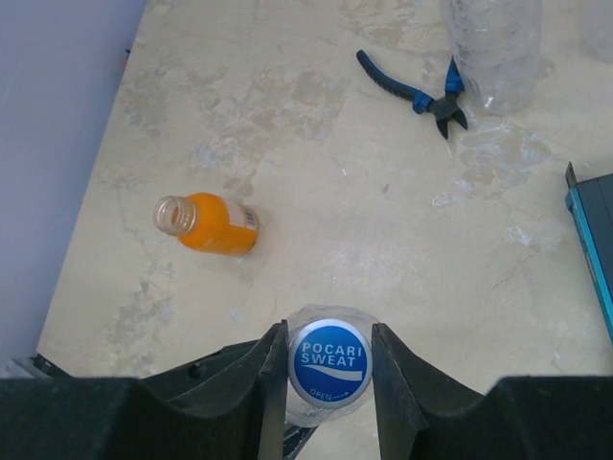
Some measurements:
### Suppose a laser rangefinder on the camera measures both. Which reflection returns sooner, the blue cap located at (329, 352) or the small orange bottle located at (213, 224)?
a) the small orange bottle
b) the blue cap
b) the blue cap

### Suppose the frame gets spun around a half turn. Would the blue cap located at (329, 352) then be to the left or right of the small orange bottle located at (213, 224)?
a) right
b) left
b) left

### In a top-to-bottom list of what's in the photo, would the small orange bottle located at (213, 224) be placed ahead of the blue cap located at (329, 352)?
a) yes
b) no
a) yes

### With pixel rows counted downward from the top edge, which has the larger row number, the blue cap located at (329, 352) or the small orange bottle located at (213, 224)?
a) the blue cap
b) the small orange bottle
a) the blue cap

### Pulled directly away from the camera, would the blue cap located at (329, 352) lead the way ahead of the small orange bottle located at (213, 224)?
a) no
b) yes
a) no

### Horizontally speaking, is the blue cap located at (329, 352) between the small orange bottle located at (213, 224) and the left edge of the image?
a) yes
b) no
b) no

